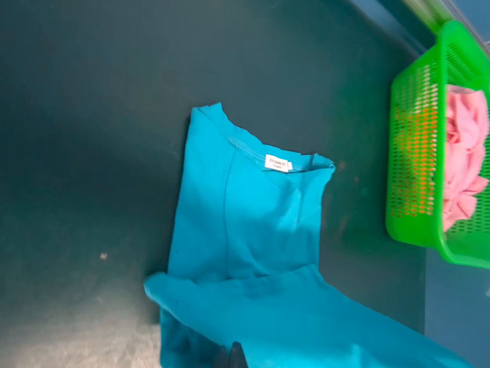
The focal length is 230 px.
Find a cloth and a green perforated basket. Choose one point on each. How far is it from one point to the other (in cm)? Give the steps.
Cloth: pixel (242, 289), depth ≈ 25.9 cm
Green perforated basket: pixel (455, 63), depth ≈ 42.8 cm
Gap across the image ≈ 53.2 cm
Depth gap = 42.8 - 25.9 = 16.9 cm
Distance = √(gap across the image² + depth gap²) = √(53.2² + 16.9²) = 55.8 cm
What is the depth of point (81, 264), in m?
0.211
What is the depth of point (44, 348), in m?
0.197
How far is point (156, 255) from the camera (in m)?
0.240
